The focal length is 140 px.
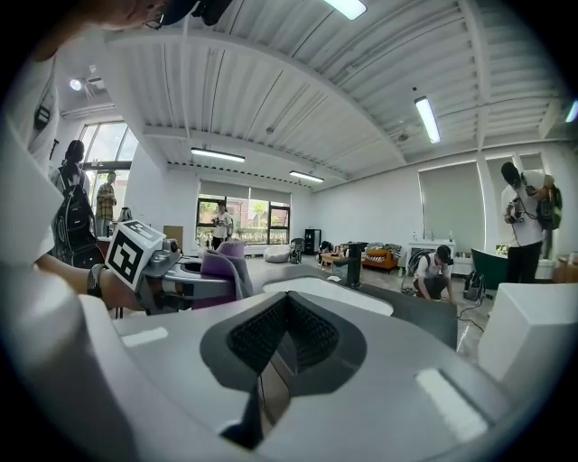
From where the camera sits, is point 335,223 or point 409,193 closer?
point 409,193

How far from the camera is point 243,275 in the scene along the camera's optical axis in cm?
19.7

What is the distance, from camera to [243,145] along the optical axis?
257.8 cm

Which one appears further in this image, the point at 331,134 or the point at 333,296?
the point at 331,134

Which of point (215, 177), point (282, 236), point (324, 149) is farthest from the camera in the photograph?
point (282, 236)

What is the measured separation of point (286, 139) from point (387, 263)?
3.56 m

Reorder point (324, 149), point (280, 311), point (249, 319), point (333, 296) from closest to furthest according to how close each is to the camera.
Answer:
point (249, 319), point (280, 311), point (333, 296), point (324, 149)

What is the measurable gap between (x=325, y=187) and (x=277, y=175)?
1.84 metres

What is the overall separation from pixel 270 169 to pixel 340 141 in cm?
231.5

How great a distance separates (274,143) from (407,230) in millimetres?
3834

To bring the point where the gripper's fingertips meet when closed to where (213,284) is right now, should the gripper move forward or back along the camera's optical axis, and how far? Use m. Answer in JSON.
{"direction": "forward", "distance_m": 0.059}

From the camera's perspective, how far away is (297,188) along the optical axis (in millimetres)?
5520

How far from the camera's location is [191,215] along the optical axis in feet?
12.18

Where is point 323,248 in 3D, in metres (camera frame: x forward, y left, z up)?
(3.482, -0.927, -0.622)

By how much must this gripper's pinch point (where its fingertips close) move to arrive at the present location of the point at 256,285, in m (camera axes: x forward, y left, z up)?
(0.440, 0.128, -0.207)

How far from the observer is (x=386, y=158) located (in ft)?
9.36

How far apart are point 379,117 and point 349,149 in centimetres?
109.2

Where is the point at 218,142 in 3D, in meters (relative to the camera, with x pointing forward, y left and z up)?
(2.331, 1.423, 1.679)

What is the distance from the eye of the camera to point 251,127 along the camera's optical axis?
2219 millimetres

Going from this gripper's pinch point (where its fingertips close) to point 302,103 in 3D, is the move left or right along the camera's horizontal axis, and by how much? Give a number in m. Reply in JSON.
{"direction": "right", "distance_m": 0.215}

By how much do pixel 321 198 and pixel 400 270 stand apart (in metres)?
3.73

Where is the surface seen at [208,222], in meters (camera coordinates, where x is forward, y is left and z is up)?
(4.123, 2.650, 0.082)

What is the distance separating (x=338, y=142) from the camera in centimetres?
257.9

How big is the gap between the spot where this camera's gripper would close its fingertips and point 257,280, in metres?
0.56

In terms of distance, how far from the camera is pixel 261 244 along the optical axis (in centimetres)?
495.0

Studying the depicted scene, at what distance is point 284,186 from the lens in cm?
522.6
